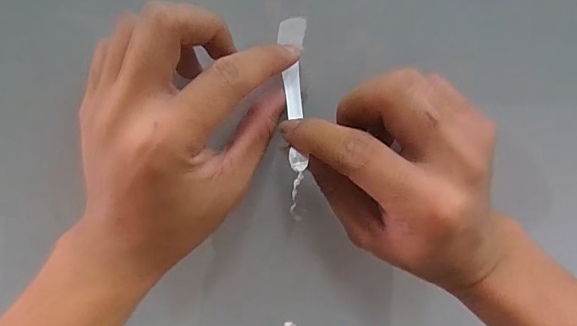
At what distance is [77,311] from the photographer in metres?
0.207

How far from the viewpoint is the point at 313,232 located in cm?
30.0

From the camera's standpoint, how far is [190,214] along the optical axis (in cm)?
20.7

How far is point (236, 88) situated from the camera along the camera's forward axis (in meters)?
0.195

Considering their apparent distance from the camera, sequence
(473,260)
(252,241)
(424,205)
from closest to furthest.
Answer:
(424,205) → (473,260) → (252,241)

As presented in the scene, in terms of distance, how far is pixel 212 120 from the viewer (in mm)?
192

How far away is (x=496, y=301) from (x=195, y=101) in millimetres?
187

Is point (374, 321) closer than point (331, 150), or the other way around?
point (331, 150)

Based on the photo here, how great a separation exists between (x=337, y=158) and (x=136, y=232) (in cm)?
10.5

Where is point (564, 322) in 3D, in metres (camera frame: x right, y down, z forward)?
(0.138, 0.080, 0.216)

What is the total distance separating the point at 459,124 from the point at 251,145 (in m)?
0.104

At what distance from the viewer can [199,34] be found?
19.4cm

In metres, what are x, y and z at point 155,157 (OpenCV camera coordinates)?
(-0.056, -0.002, 0.182)

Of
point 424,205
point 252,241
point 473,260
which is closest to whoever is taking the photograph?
point 424,205

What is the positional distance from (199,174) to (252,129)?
0.132 ft

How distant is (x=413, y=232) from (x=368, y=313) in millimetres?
159

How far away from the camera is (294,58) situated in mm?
219

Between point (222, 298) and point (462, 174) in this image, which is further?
point (222, 298)

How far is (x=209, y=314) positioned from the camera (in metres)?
0.318

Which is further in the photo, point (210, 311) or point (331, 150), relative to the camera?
point (210, 311)

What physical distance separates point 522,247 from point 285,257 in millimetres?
150

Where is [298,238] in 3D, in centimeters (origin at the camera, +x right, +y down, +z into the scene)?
(0.7, 5.3, 30.1)

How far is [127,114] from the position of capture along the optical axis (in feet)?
0.609
